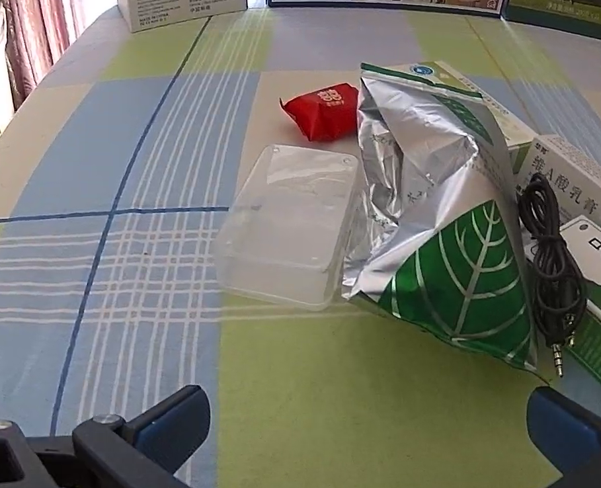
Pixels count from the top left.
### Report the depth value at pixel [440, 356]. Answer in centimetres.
20.3

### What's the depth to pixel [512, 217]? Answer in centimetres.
19.2

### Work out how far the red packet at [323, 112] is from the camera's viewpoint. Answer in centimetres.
30.5

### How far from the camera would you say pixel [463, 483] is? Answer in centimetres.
16.1

